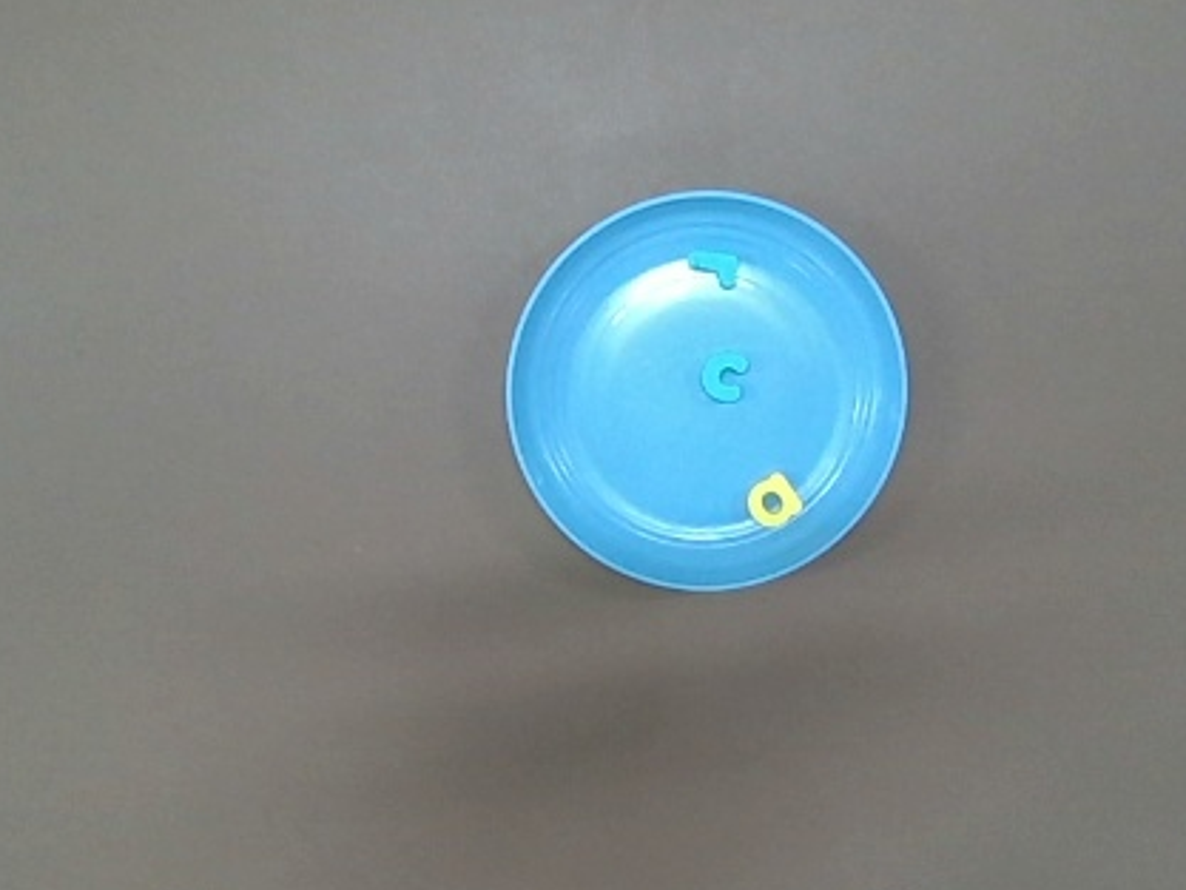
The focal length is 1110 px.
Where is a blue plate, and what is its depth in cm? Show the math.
Location: (706, 365)
Edges: (706, 191), (706, 590)
Span in the image = 590 − 191 = 399 px
True span ≈ 19.8 cm
Depth = focal length × true span / span in the image = 1110 × 19.8 / 399 = 55.1 cm
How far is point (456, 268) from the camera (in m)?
0.560
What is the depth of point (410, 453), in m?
0.576
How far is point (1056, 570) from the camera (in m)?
0.581
